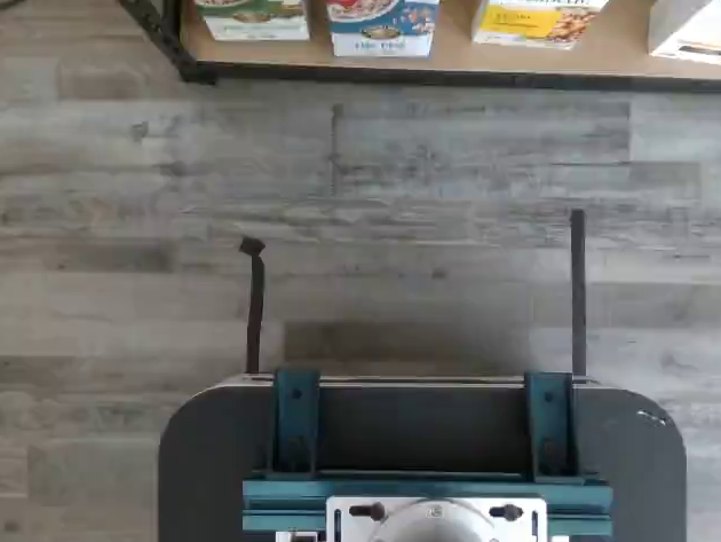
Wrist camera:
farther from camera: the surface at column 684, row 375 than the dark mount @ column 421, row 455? Yes
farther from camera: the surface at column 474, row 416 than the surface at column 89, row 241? No
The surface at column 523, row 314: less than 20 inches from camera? No
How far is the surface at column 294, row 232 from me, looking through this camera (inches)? Roughly 39.3 inches
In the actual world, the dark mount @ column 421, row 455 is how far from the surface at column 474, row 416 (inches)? Roughly 2.5 inches
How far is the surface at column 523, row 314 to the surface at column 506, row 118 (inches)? Roughly 11.1 inches
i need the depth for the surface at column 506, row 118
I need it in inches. Roughly 39.1 inches
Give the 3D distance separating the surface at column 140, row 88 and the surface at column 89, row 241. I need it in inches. Roughly 9.1 inches
